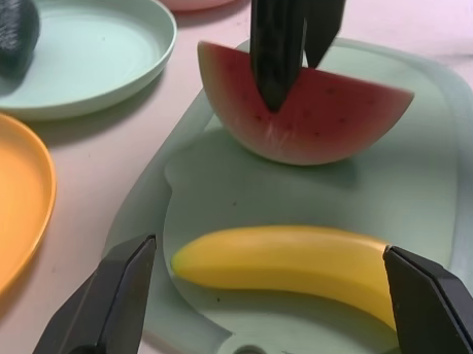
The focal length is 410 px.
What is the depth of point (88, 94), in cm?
32.4
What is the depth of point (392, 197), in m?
0.262
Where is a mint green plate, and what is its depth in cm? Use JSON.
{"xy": [107, 38], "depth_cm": 37.1}
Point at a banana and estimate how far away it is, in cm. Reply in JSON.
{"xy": [332, 262], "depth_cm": 19.5}
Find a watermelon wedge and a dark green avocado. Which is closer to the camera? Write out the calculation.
Watermelon wedge: pixel (334, 115), depth ≈ 24.1 cm
Dark green avocado: pixel (0, 20), depth ≈ 32.0 cm
Compare the depths: 24.1 < 32.0
Closer: watermelon wedge
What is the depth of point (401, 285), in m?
0.114
